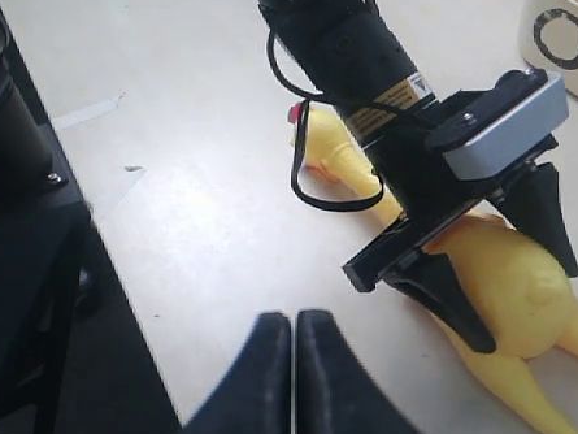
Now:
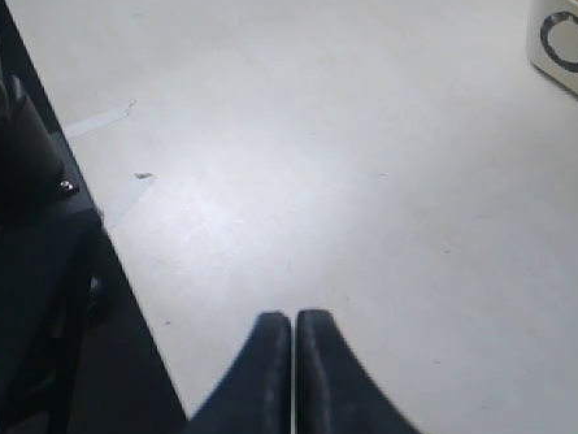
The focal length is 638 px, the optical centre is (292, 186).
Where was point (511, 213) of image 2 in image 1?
hidden
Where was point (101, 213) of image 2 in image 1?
[90, 206]
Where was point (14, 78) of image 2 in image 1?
[4, 69]
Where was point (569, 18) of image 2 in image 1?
[562, 15]
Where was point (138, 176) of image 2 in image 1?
[127, 168]
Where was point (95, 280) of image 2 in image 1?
[84, 273]
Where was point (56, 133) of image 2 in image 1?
[45, 124]
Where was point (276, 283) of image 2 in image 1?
[266, 278]
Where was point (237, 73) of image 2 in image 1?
[228, 66]
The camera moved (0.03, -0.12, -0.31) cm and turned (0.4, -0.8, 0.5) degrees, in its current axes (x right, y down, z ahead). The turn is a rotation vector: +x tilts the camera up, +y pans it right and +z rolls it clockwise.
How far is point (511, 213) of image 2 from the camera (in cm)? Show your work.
In image 1: hidden, so can't triangulate
Depth ~ 51.4 cm
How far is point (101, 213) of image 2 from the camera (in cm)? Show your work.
In image 1: (90, 206)
Lens distortion: small
Corrected for the turn = (90, 206) rotated by (-0.4, 0.8, -0.5) degrees = (100, 212)
Shift in x = 100 - 101 = -1 px, too small to triangulate
Depth ~ 55.4 cm
